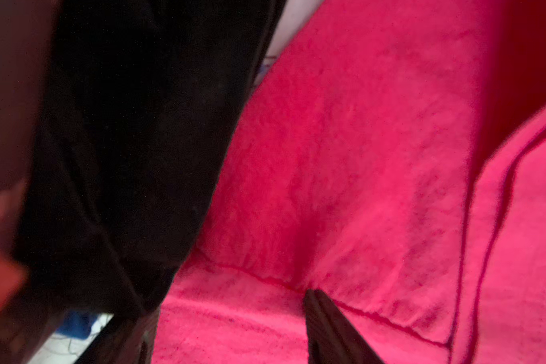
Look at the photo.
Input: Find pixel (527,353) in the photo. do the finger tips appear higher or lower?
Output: Higher.
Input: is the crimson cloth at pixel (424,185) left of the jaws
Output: No.
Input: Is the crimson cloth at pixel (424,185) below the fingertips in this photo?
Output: No.
